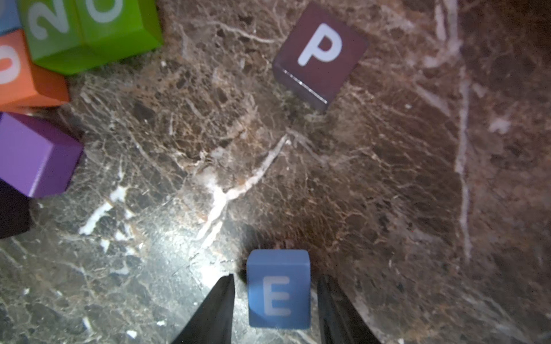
<question>Give me the range from the camera to pixel (x=477, y=230). [millimeters]</question>
<answer>94 millimetres</answer>
<question>Is pixel (x=121, y=298) farther from the camera than pixel (x=423, y=115)? (yes/no)</question>
<answer>yes</answer>
<question>depth of pixel (x=417, y=154)
[millimeters]</question>
<answer>94 millimetres</answer>
<question>Is pixel (x=185, y=81) less than 60 millimetres out from the lens? (yes/no)</question>
<answer>no</answer>
<question>What's the distance from my viewpoint to pixel (x=432, y=128)? [millimeters]</question>
<answer>93 millimetres</answer>
